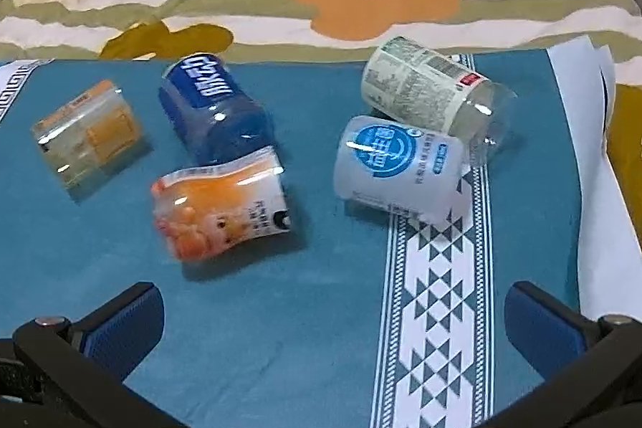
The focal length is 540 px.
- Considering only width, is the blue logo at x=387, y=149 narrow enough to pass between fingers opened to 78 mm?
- Yes.
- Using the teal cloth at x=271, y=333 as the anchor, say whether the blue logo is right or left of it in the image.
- Right.
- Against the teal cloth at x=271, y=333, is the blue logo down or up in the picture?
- Up.
